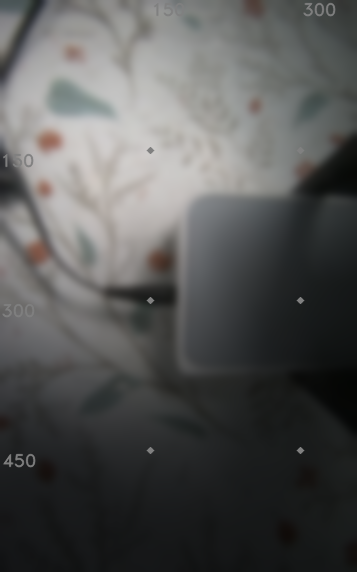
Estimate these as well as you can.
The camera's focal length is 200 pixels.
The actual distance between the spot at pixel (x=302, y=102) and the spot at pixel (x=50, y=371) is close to 0.192 m.
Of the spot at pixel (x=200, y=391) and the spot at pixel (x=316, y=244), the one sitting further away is the spot at pixel (x=200, y=391).
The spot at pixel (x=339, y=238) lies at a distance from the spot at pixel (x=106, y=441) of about 0.125 m.
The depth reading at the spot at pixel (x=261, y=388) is 0.101 m.
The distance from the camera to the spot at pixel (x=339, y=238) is 0.075 m.
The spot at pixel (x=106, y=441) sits 0.092 m from the camera.
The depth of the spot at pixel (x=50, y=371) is 0.091 m.
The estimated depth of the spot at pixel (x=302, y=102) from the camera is 0.116 m.
